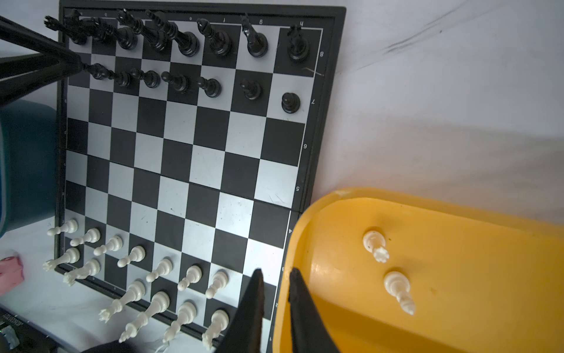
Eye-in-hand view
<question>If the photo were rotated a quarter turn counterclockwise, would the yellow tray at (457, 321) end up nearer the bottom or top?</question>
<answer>top</answer>
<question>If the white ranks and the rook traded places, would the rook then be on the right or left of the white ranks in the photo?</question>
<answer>left</answer>
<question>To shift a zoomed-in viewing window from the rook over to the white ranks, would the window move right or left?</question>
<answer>left</answer>
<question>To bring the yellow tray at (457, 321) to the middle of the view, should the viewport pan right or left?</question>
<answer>right</answer>
